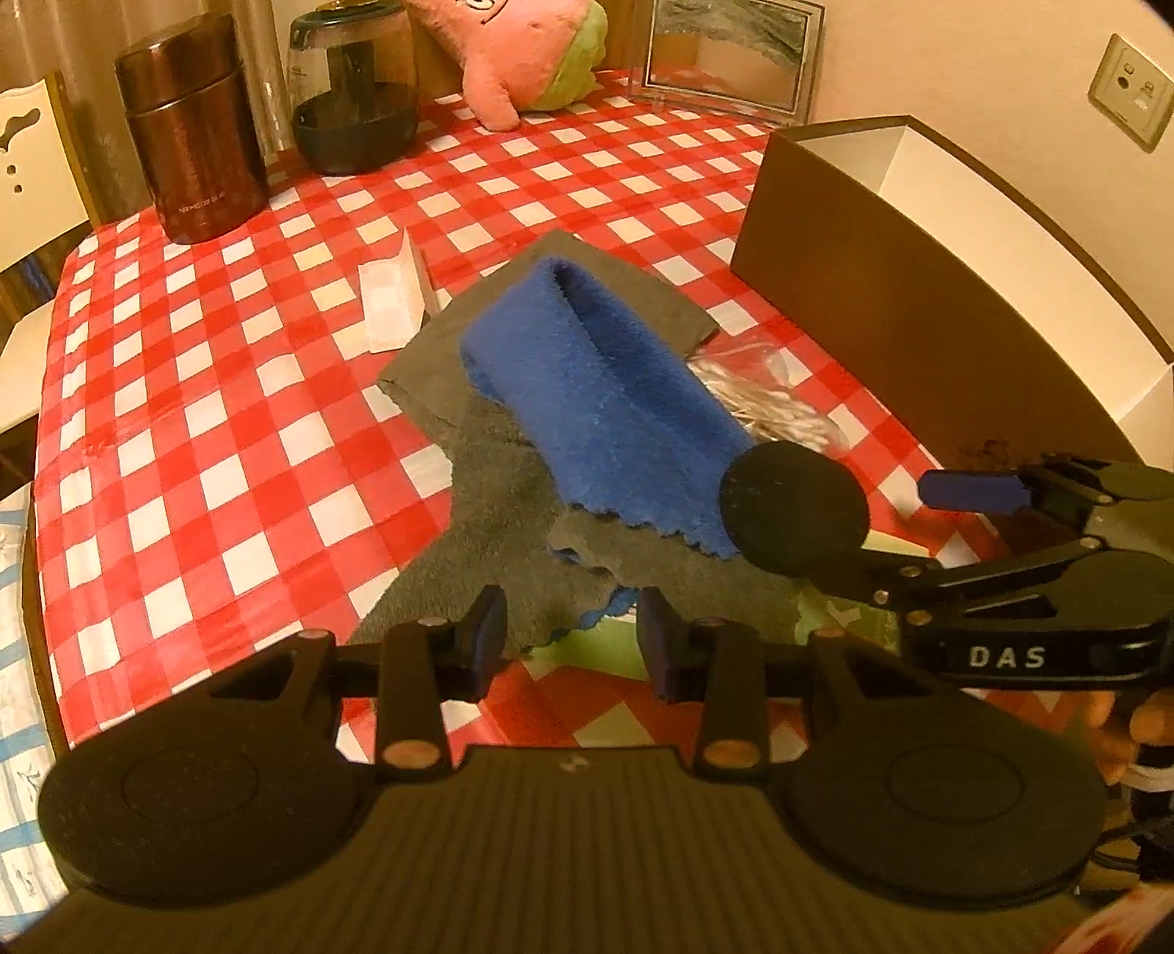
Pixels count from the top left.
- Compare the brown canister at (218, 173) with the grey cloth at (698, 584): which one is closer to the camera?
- The grey cloth
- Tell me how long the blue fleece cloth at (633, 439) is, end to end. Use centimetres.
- 14.7 cm
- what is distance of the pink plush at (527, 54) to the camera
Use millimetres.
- 403 mm
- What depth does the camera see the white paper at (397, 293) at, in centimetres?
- 32.8 cm
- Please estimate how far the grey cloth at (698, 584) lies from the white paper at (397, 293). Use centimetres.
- 25.7 cm
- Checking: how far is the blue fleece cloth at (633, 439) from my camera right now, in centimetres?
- 21.1 cm
